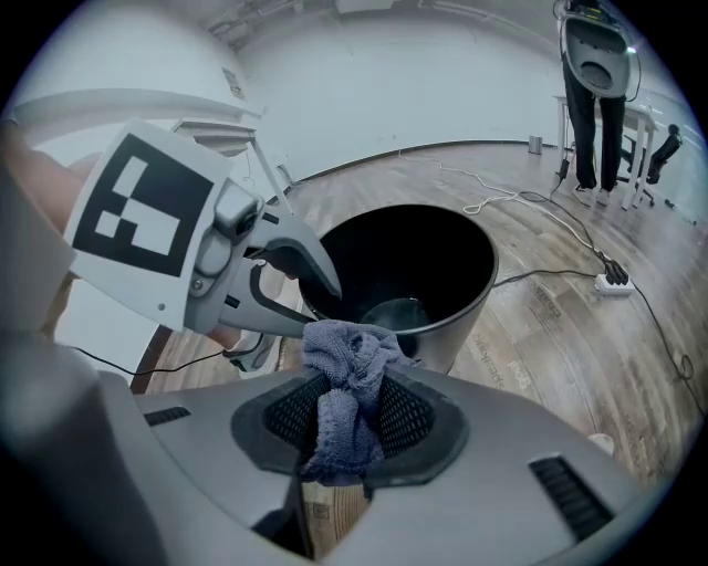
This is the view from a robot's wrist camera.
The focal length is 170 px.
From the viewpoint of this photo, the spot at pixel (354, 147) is 2518 millimeters away.
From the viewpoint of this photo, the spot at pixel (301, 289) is 170 millimeters away.
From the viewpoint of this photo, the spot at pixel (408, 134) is 2387 millimeters away.
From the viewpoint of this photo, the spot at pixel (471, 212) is 631 millimeters away.
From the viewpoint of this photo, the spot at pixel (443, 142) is 2461 millimeters away.
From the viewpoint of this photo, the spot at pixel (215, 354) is 438 millimeters away.
